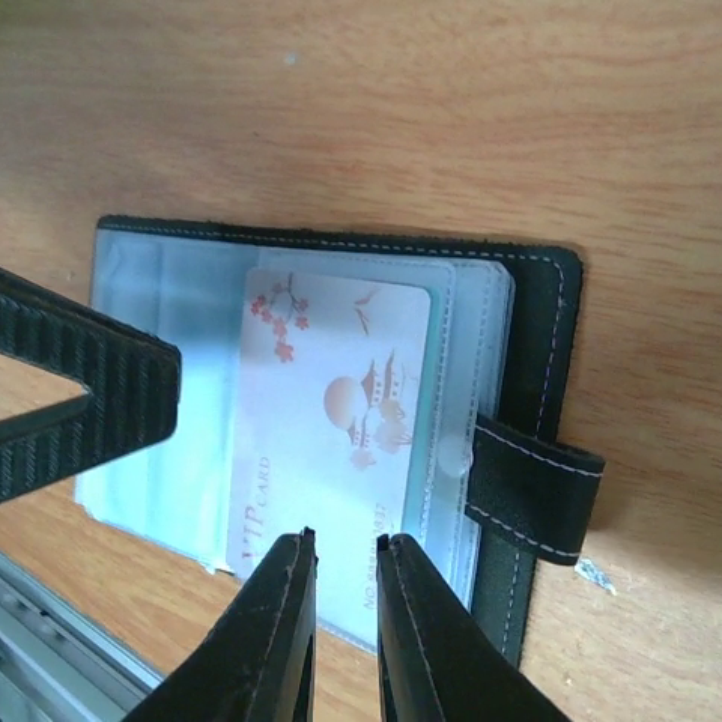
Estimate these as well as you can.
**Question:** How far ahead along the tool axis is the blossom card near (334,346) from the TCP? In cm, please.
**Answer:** 5.7 centimeters or so.

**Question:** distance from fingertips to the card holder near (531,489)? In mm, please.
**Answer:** 42 millimeters away.

